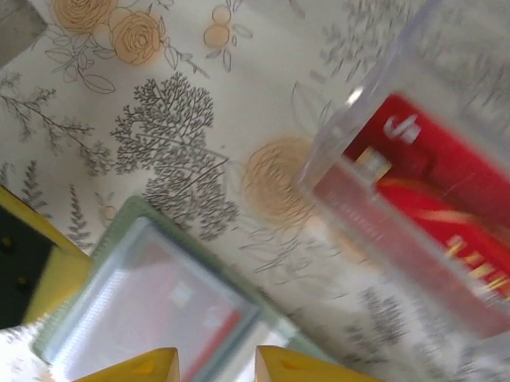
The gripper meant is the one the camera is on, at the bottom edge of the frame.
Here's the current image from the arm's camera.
Prompt: What movement along the gripper's own three axes takes its tips to the red credit card at (448, 179) in mm? Reply in plain English.
Response: Using the gripper's own axes, the move from the fingertips to the red credit card at (448, 179) is 74 mm right, 31 mm up and 46 mm forward.

